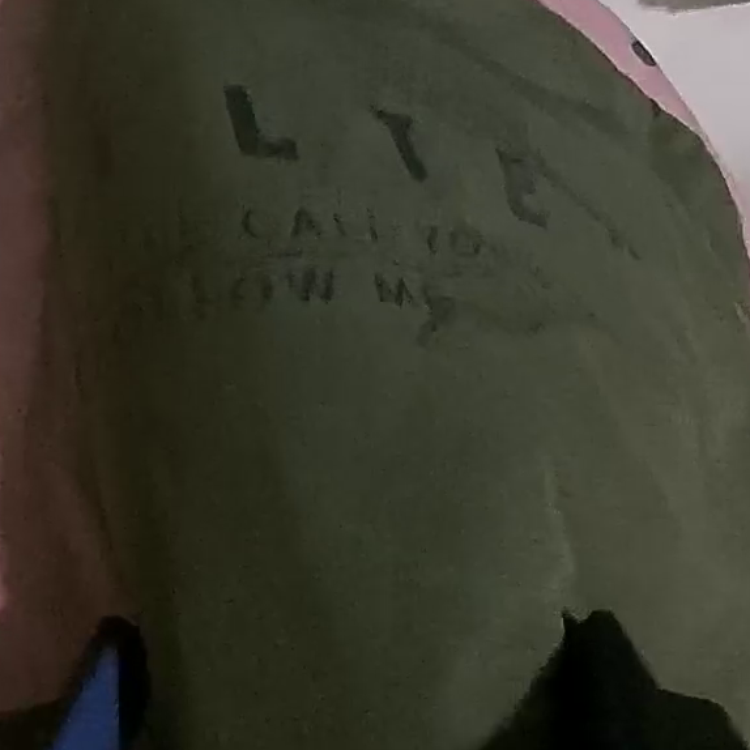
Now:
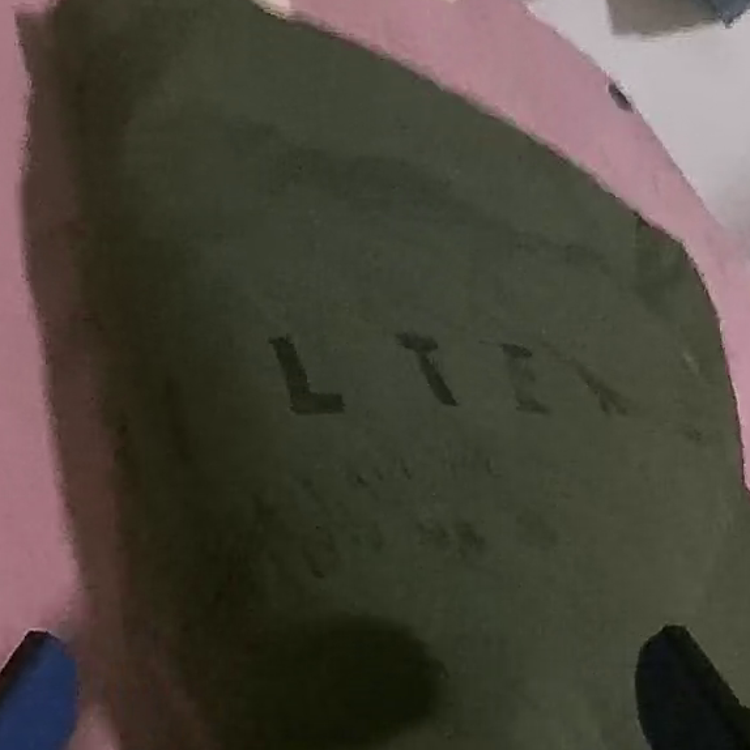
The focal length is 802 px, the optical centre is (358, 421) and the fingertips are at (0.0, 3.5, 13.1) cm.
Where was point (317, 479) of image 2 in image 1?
[259, 215]
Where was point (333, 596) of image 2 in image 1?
[264, 330]
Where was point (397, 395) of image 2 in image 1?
[366, 160]
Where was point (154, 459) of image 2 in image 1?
[74, 197]
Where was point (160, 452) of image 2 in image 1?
[79, 184]
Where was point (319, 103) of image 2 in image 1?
out of view
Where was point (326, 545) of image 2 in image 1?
[261, 277]
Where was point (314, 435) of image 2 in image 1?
[260, 175]
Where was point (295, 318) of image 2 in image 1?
[255, 74]
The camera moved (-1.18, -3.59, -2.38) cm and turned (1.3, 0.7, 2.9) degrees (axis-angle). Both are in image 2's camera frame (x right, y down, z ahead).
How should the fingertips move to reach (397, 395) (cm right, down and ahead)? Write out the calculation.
Match in image 1: (366, 160)
Lens distortion: small
Without the rotation = (366, 160) rotated by (-1.3, -0.7, -2.9) degrees = (344, 180)
Shift in y = 180 - 395 = -215 px
Pixels from centre = 180 - 421 = -241 px
Depth = (focal length * move down - pixels from centre * move ahead) / shift = (802 * (-3.59) - (-241) * (-2.38)) / (-215) = (-2879.18 - 573.58) / (-215) = -3452.76 / (-215) = 16.1 cm
Right of the camera = (x - centre x) * depth / focal length = (397 - 358) * 16.1 / 802 = 0.8 cm
Down from the camera = (y - centre y) * depth / focal length = (395 - 421) * 16.1 / 802 = -0.5 cm
From the fingertips = (right, down, depth) - fingertips = (0.8, -0.5, 16.1) - (0.0, 3.5, 13.1) = (0.8, -4.0, 3.0) cm
Between the fingers? no
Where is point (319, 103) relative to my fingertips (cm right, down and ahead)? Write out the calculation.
Match in image 1: out of view, so can't triangulate
Depth by eye ~ 21.7 cm
Right of the camera ~ -1.1 cm
Down from the camera ~ -9.1 cm
From the fingertips = (right, down, depth) - fingertips = (-1.1, -9.1, 21.7) - (0.0, 3.5, 13.1) = (-1.1, -12.6, 8.6) cm
Between the fingers? no
